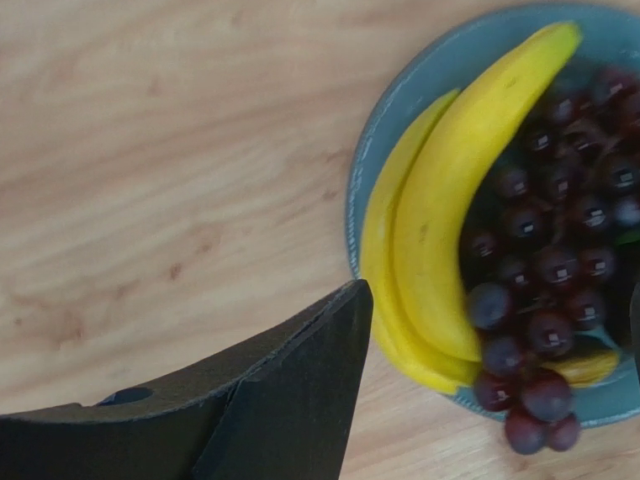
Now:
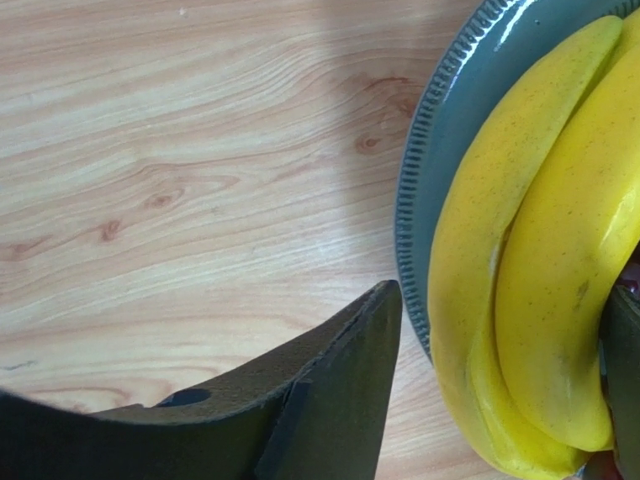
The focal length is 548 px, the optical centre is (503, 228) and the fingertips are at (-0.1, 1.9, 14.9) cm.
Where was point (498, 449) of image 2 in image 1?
[400, 356]
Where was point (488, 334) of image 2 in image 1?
[388, 276]
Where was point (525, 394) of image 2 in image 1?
[414, 315]
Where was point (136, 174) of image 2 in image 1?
[191, 232]
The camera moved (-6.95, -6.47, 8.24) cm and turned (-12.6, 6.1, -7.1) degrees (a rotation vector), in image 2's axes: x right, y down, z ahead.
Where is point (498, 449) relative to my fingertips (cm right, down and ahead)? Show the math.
Same point in image 1: (400, 356)
Lens distortion: small
Corrected for the turn = (400, 356) rotated by (12.6, -6.1, 7.1) degrees = (334, 218)
Disparity in y = 218 - 449 = -231 px
Pixels from centre = 218 - 228 = -10 px
Depth = (focal length * move down - pixels from centre * move ahead) / disparity = (548 * (-6.47) - (-10) * 8.24) / (-231) = (-3545.56 - (-82.4)) / (-231) = -3463.16 / (-231) = 15.0 cm
Right of the camera = (x - centre x) * depth / focal length = (498 - 503) * 15.0 / 548 = -0.1 cm
Down from the camera = (y - centre y) * depth / focal length = (449 - 228) * 15.0 / 548 = 6.0 cm
Offset = (right, down, depth) - fingertips = (-0.1, 6.0, 15.0) - (-0.1, 1.9, 14.9) = (0.0, 4.1, 0.1) cm
Would closing now pinch that exact spot? no
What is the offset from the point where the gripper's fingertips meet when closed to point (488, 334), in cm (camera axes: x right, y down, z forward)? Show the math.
Same point in image 1: (388, 276)
Lens distortion: small
Corrected for the turn = (388, 276) rotated by (12.6, -6.1, 7.1) degrees = (327, 136)
Disparity in y = 136 - 334 = -198 px
Pixels from centre = 136 - 228 = -92 px
Depth = (focal length * move down - pixels from centre * move ahead) / disparity = (548 * (-6.47) - (-92) * 8.24) / (-198) = (-3545.56 - (-758.08)) / (-198) = -2787.48 / (-198) = 14.1 cm
Right of the camera = (x - centre x) * depth / focal length = (488 - 503) * 14.1 / 548 = -0.4 cm
Down from the camera = (y - centre y) * depth / focal length = (334 - 228) * 14.1 / 548 = 2.7 cm
Offset = (right, down, depth) - fingertips = (-0.4, 2.7, 14.1) - (-0.1, 1.9, 14.9) = (-0.3, 0.8, -0.8) cm
Would closing now pinch that exact spot? yes
